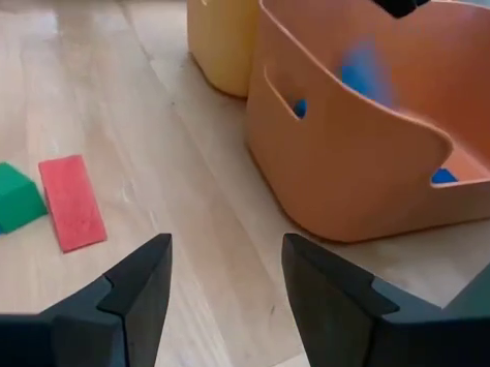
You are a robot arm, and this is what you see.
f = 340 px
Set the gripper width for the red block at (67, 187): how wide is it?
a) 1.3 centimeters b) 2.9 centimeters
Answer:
b) 2.9 centimeters
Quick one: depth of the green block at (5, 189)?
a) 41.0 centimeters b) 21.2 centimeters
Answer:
b) 21.2 centimeters
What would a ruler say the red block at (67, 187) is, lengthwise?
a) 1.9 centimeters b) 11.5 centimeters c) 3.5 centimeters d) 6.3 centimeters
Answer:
d) 6.3 centimeters
